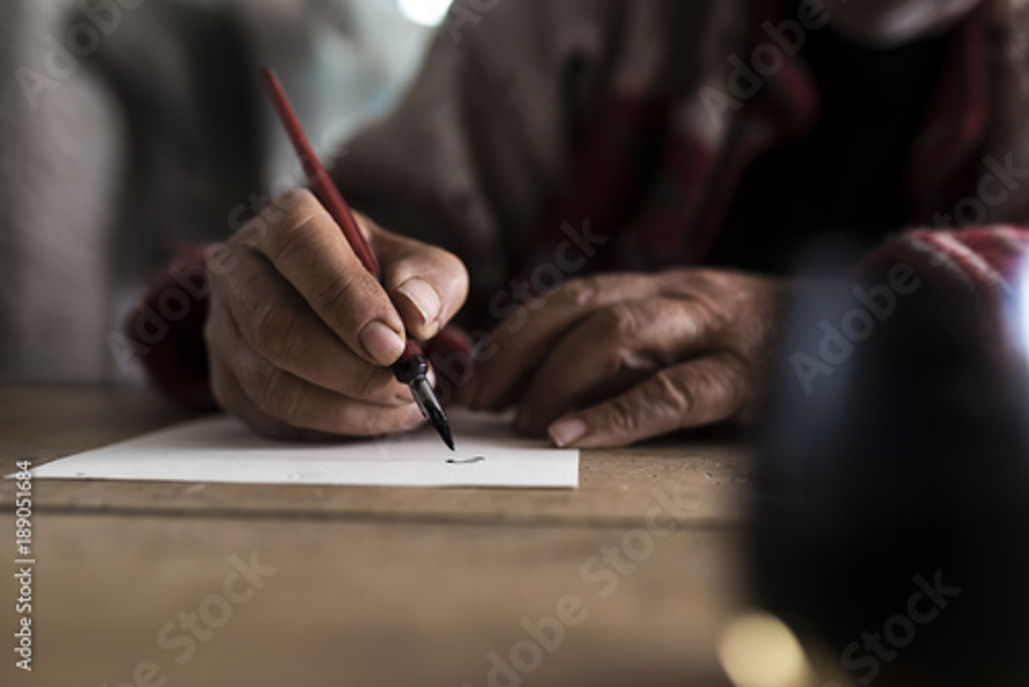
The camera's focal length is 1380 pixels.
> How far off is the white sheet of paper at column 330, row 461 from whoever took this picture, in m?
The depth is 0.532 meters.
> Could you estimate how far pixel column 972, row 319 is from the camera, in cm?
52.1 centimeters.
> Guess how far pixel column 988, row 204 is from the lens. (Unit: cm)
Roughly 77.0 centimeters.
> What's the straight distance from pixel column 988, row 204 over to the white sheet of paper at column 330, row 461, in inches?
It comes to 16.9 inches.
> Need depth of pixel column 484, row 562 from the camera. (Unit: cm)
It's roughly 44.7 centimeters from the lens.
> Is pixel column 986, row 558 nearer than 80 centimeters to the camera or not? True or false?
true
